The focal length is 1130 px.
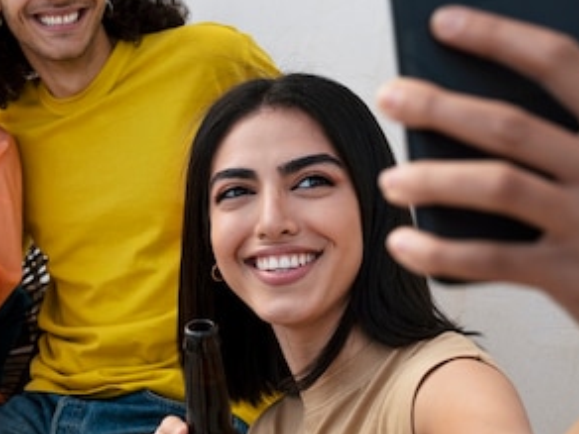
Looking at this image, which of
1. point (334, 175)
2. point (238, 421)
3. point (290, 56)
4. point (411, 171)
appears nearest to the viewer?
point (411, 171)

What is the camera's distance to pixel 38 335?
7.03 feet

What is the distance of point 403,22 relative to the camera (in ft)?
2.29

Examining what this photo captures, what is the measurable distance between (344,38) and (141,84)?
43 cm

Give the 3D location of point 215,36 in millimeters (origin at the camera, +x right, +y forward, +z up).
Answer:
(-136, 2055, 329)

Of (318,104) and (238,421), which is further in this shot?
(238,421)

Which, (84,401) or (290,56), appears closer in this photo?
(84,401)

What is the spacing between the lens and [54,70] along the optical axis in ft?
6.71

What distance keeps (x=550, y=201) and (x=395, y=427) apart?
23.7 inches

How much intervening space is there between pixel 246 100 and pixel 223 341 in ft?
1.12

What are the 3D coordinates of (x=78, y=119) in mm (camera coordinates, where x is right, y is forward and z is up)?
(-382, 2019, 176)

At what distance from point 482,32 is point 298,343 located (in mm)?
829

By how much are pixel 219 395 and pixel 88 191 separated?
84 centimetres

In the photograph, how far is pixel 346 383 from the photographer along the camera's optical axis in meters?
1.34

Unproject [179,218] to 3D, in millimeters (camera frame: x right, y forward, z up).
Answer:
(-193, 1970, -3)

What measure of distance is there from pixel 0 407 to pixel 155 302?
1.17 ft

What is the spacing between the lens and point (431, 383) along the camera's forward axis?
3.81 feet

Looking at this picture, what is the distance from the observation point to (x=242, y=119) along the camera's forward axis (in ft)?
4.82

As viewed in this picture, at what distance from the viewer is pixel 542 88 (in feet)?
2.19

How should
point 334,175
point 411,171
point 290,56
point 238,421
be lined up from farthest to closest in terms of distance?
point 290,56 > point 238,421 > point 334,175 > point 411,171

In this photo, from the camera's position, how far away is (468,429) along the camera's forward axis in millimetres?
1047

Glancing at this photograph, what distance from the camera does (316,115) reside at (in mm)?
1436

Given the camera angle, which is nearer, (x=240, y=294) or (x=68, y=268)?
(x=240, y=294)
